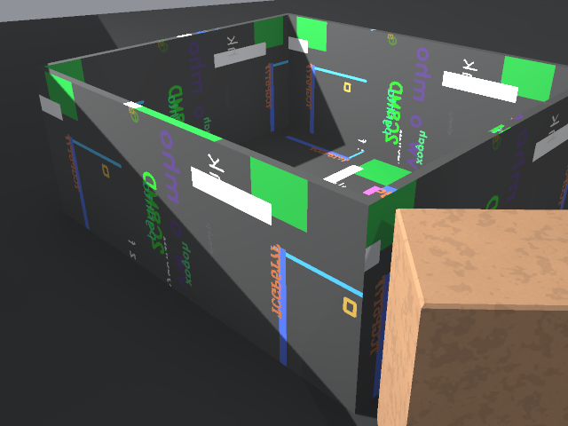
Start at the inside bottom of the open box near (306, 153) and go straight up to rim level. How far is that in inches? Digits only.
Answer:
3.0
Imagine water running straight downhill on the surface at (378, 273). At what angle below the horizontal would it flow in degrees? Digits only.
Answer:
90
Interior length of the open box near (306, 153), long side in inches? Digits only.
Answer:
7.8
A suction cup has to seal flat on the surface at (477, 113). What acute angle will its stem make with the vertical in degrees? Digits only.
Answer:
90
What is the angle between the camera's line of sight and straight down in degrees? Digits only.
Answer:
61
